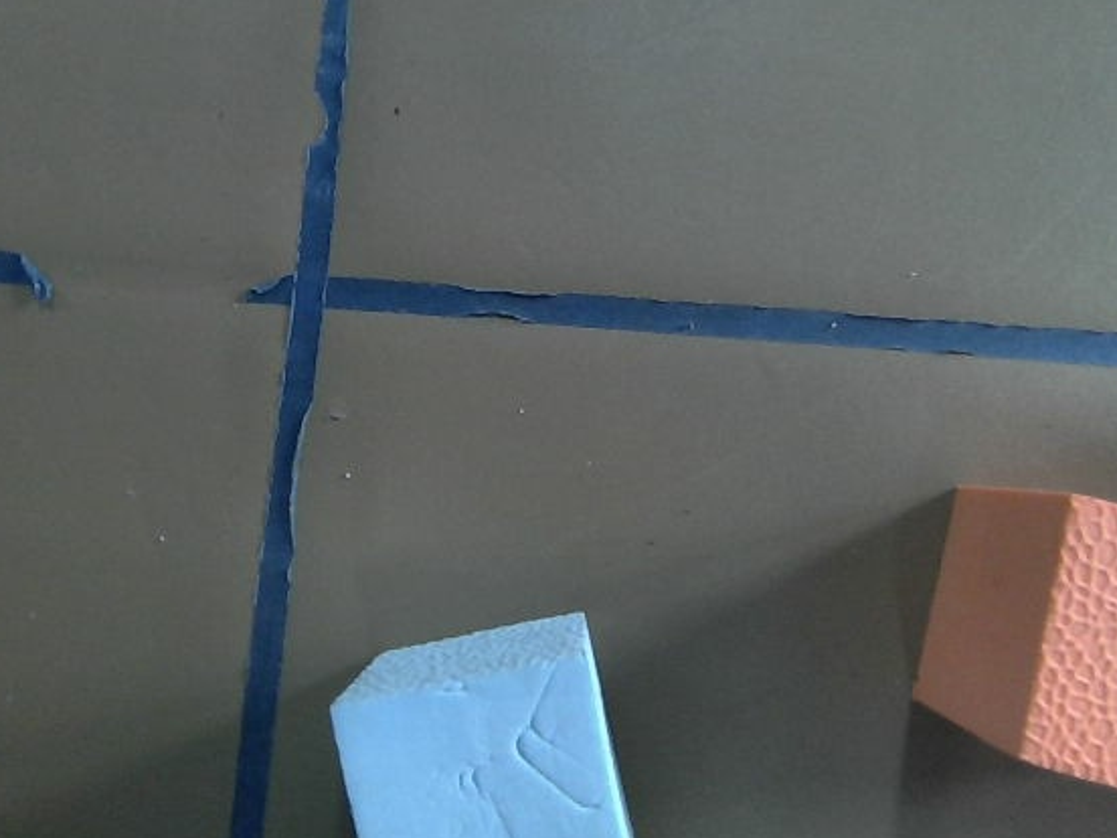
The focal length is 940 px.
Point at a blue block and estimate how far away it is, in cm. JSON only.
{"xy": [472, 739], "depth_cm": 20.7}
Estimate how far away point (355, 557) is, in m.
0.270
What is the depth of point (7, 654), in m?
0.271
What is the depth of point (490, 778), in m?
0.206
